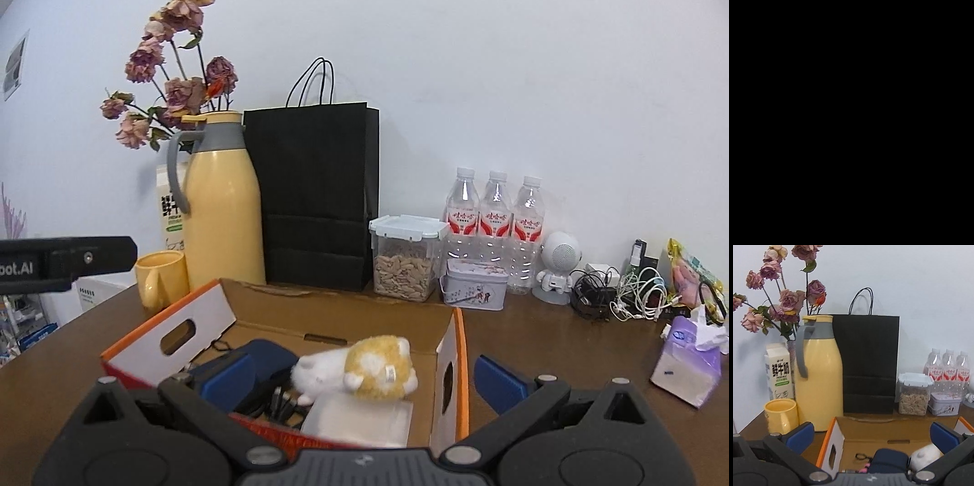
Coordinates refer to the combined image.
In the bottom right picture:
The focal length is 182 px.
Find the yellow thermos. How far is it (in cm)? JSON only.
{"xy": [818, 373], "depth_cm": 43.9}
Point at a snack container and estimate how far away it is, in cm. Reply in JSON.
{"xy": [914, 393], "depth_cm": 58.7}
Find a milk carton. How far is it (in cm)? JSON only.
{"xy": [778, 371], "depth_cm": 51.5}
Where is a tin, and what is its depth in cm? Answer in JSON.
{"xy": [944, 405], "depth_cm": 59.6}
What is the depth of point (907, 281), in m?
0.614
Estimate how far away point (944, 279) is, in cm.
61.0
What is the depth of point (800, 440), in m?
0.114
